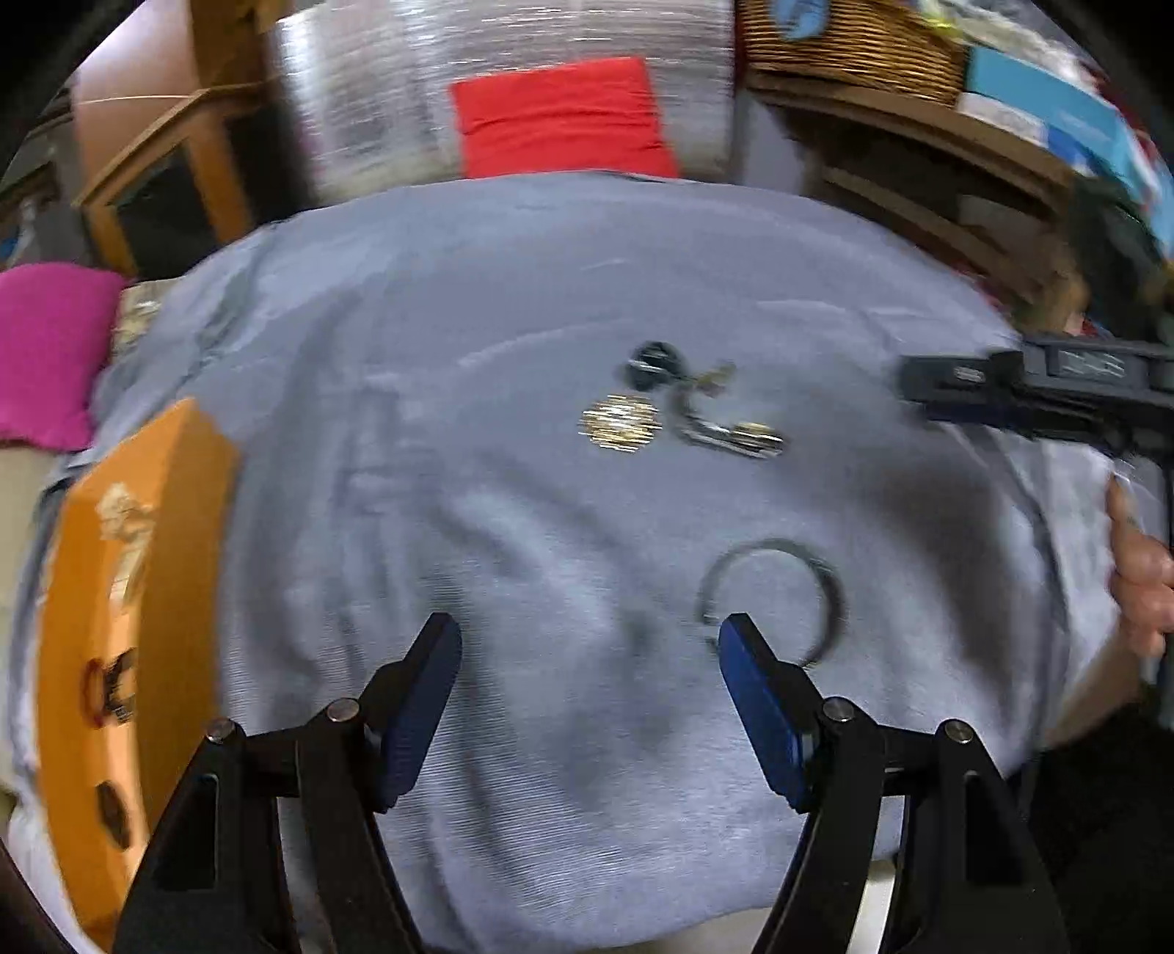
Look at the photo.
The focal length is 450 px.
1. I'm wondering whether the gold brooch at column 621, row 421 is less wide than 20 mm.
no
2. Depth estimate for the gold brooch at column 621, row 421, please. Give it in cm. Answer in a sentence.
In camera coordinates, the gold brooch at column 621, row 421 has a depth of 23.8 cm.
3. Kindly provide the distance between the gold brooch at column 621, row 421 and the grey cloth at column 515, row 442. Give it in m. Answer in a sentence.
Going straight from the gold brooch at column 621, row 421 to the grey cloth at column 515, row 442 covers 0.059 m.
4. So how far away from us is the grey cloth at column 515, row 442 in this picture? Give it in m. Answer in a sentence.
Looking through the camera, the grey cloth at column 515, row 442 is about 0.245 m away.
